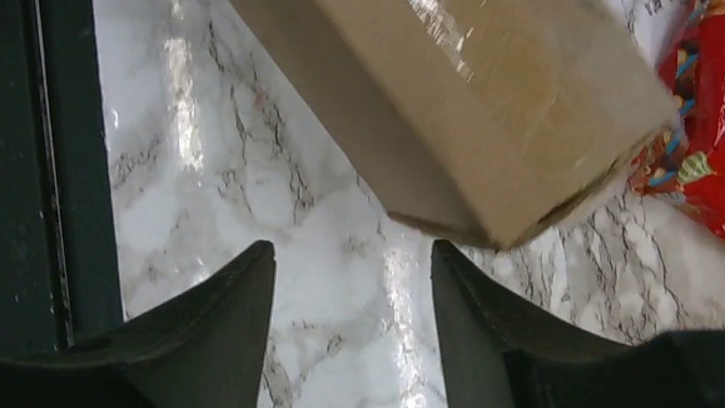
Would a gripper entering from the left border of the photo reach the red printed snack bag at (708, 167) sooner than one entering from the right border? no
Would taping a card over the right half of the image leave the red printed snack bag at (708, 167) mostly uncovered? no
